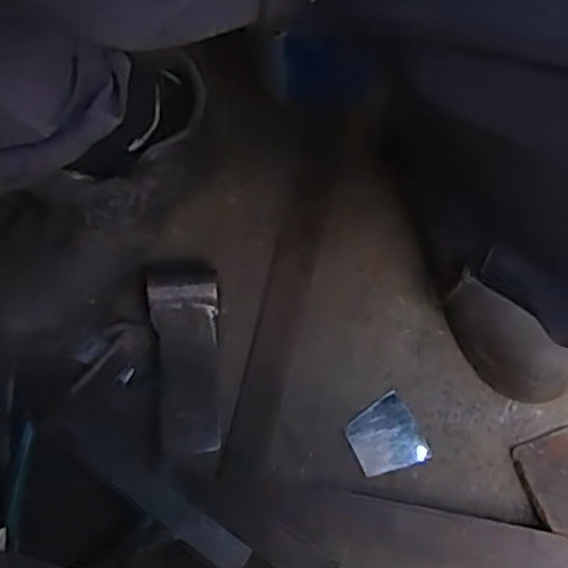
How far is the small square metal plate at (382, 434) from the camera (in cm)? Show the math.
Endpoints: (377, 399), (411, 468)
Physical size: about 6.6 cm
Apparent size = sqrt((411 - 377)^2 + (468 - 399)^2) = 77 px
Focal length: about 720 px
Distance = focal length * physical size / apparent size = 720 * 6.6 / 77 = 61.7 cm
